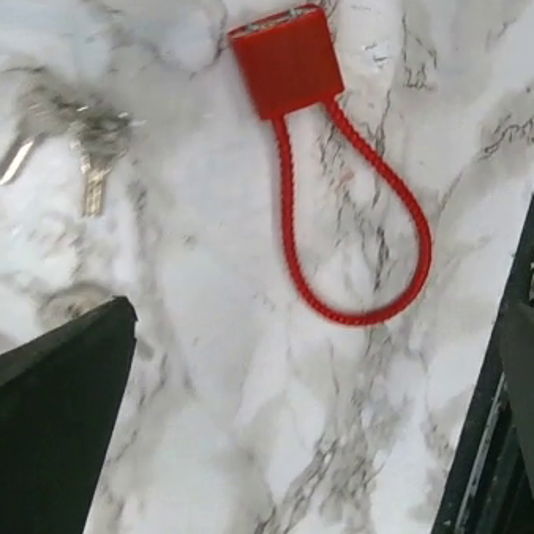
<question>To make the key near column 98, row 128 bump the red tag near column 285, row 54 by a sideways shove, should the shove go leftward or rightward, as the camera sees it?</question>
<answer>rightward</answer>
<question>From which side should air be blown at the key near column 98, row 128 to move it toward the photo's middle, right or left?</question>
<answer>left</answer>
